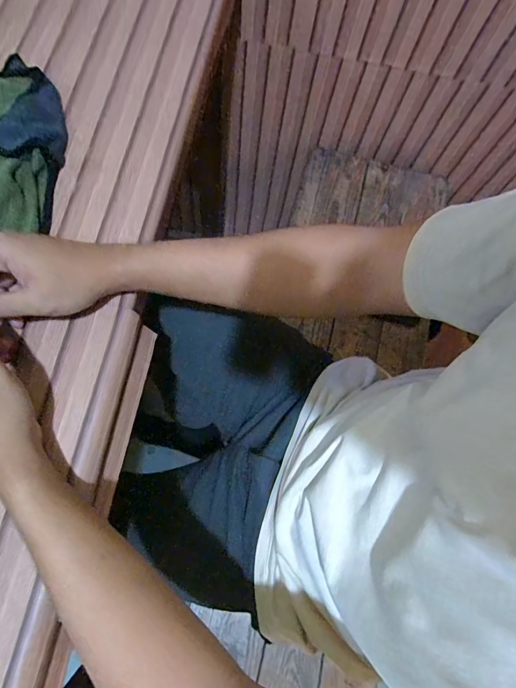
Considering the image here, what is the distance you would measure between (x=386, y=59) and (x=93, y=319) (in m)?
0.668

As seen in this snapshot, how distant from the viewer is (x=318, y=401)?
17.66 inches

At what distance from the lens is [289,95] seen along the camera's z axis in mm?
795

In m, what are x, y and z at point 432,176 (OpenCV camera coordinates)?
(0.350, -0.326, 0.843)

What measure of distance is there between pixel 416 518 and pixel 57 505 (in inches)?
10.23

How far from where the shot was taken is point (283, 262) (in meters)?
0.352

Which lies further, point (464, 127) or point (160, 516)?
point (464, 127)

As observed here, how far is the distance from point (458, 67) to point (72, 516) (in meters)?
0.883

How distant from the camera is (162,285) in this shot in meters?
0.349

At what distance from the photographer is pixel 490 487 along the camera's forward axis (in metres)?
0.202

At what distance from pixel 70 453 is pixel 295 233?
290mm

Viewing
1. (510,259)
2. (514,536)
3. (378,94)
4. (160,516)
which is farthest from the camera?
(378,94)

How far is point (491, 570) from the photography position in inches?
6.91

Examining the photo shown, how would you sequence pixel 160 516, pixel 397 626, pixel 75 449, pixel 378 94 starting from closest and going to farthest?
pixel 397 626, pixel 75 449, pixel 160 516, pixel 378 94

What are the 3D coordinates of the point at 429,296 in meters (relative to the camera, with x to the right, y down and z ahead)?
(0.136, -0.033, 0.315)

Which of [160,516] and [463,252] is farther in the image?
[160,516]

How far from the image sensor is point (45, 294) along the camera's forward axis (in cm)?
29.8

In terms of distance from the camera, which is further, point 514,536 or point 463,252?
point 463,252

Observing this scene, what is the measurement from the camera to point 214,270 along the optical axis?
0.345 m

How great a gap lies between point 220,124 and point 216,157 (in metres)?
0.067

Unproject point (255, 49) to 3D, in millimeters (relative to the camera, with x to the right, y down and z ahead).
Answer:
(-13, -505, 737)

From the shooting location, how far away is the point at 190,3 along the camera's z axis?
0.541m

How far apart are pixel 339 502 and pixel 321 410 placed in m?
0.143
